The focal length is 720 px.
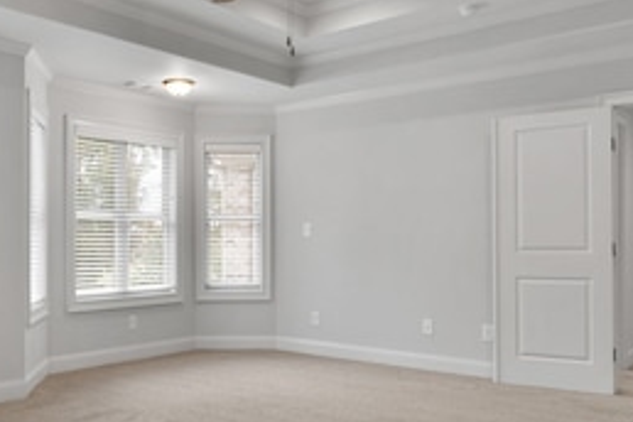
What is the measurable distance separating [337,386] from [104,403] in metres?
1.76

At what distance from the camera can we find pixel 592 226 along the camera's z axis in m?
5.57

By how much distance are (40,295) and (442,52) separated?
11.9ft

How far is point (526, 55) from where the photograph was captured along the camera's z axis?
19.0 ft

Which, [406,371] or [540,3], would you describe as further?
[406,371]

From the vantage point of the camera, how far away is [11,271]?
470 cm

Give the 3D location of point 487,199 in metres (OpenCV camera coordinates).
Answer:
(1.31, -0.07, 6.04)

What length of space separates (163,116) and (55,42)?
6.82 feet

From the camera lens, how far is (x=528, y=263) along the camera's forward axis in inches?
228

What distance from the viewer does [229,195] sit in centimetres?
716

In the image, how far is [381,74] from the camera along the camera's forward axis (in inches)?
247

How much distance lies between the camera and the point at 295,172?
7.07m

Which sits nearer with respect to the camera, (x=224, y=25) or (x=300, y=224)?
(x=224, y=25)

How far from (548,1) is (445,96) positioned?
131 cm

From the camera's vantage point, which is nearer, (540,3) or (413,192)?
(540,3)

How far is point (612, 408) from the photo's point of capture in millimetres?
5022

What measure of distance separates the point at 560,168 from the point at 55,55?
379cm

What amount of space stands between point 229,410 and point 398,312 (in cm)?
231

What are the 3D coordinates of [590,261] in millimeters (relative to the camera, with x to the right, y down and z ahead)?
(1921, 379, 5583)

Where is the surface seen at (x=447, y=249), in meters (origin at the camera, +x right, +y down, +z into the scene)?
(1.04, 0.33, 6.20)
